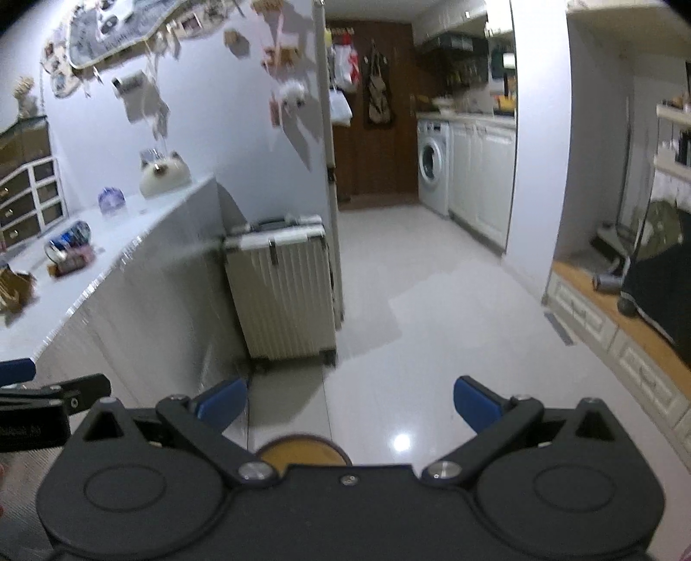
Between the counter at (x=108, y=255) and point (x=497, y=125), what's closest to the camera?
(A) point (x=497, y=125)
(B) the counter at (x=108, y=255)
B
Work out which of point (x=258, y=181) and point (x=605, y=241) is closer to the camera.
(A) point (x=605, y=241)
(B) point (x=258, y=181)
B
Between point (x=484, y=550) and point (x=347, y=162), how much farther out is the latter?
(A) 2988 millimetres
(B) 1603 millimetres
A
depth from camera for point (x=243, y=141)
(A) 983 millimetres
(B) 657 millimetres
A
